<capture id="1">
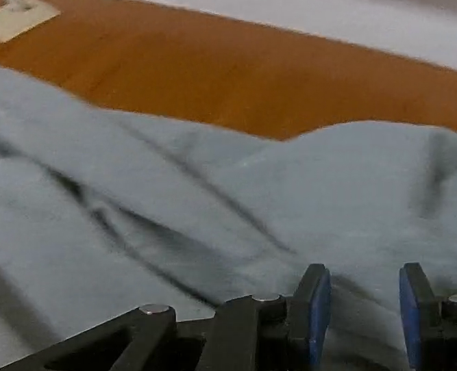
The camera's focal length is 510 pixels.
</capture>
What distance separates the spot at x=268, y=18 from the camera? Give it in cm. The spot at x=268, y=18 sits about 35.3cm away.
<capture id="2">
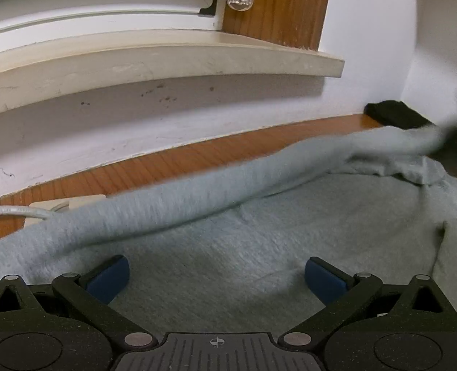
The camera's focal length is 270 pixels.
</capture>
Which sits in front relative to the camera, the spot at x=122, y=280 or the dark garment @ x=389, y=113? That's the spot at x=122, y=280.
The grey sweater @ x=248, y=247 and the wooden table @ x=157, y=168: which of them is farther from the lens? The wooden table is further away.
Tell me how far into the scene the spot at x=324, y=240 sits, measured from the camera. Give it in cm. Its depth is about 18.4cm.
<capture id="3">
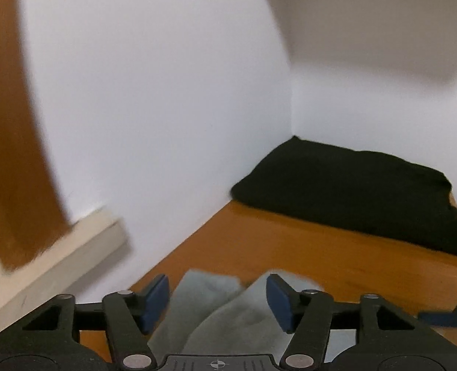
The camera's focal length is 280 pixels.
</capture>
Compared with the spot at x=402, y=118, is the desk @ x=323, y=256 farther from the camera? No
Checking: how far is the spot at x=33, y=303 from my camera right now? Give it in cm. Estimated at 15.4cm.
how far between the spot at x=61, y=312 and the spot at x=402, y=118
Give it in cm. 70.1cm or so.
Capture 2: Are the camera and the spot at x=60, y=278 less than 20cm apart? Yes
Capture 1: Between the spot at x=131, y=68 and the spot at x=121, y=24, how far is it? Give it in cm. ~6.4cm
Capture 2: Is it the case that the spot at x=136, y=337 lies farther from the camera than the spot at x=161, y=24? No
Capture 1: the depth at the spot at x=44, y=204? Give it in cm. Roughly 22.0cm from the viewpoint.
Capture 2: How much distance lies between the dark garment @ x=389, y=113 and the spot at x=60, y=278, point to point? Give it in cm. Roughly 65.4cm in a straight line.
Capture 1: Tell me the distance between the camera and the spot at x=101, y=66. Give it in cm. About 33.1cm from the camera.
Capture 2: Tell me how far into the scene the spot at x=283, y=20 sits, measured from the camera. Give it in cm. 26.6cm or so.
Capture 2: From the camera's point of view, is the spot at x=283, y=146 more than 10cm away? Yes
